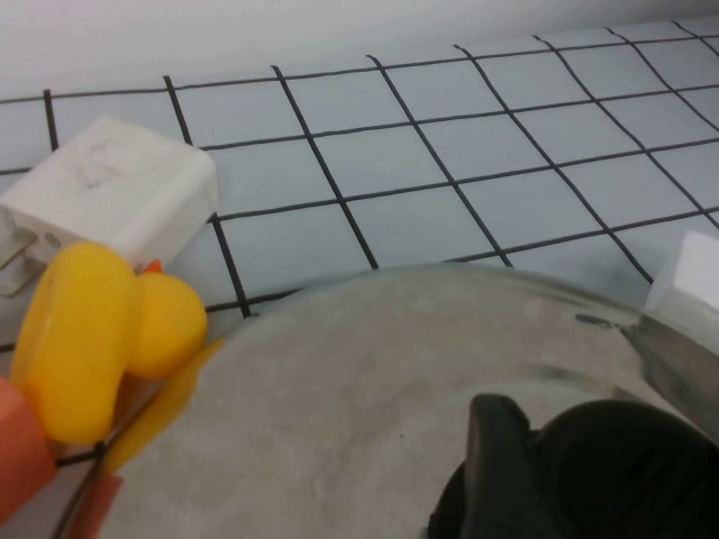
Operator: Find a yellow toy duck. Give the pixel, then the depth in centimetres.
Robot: column 101, row 336, 18.3 centimetres
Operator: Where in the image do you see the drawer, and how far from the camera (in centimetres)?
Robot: no drawer in this image
